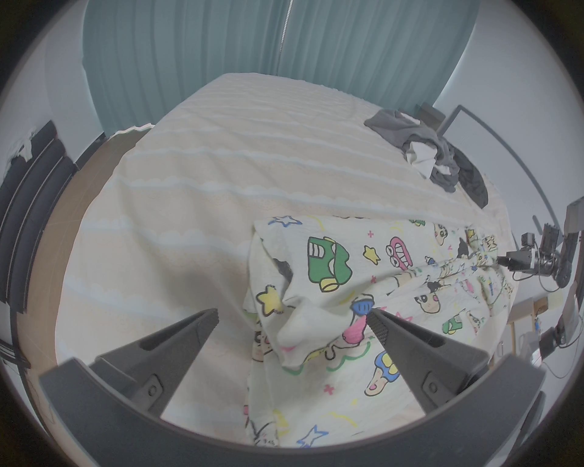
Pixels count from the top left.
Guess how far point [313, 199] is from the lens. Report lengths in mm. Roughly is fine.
Approximately 195 millimeters.
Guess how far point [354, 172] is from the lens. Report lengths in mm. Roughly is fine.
Approximately 251 millimeters.
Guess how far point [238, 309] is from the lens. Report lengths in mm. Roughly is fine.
Approximately 113 millimeters.
